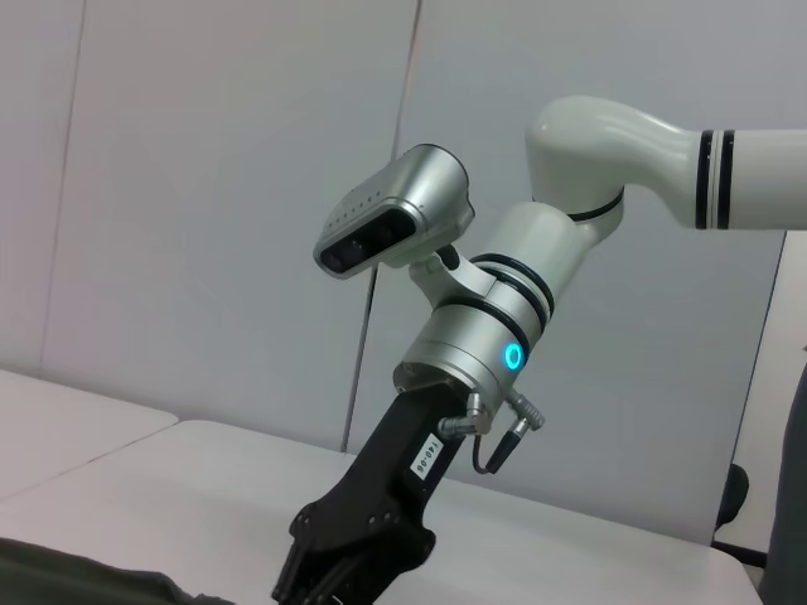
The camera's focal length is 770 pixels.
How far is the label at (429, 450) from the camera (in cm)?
44.0
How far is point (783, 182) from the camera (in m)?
0.454
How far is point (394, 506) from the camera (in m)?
0.391
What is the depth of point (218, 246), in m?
0.868
